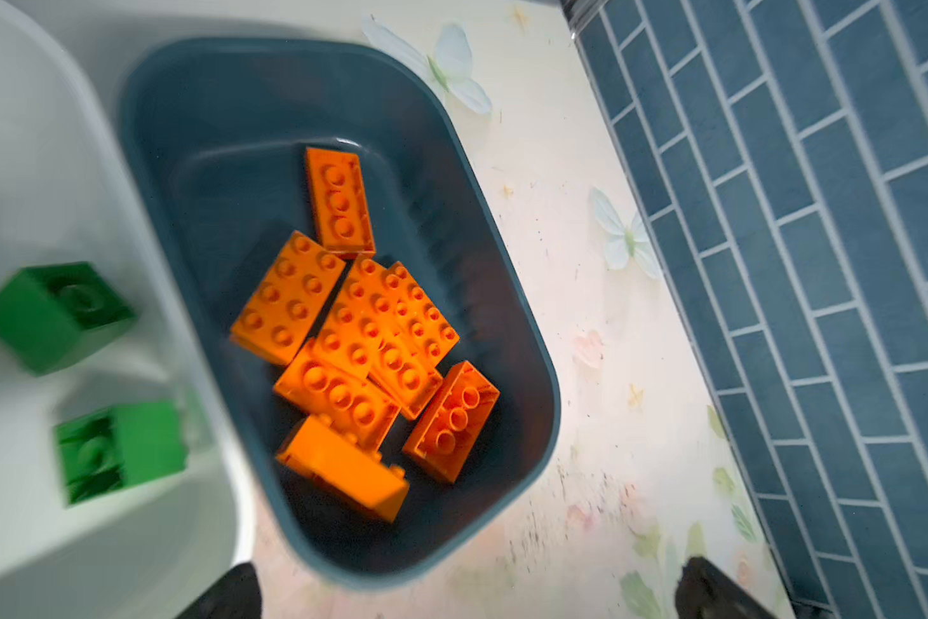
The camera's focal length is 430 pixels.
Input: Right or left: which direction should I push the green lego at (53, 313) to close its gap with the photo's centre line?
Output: Right.
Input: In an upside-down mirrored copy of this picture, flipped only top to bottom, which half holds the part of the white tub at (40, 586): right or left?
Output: Left.
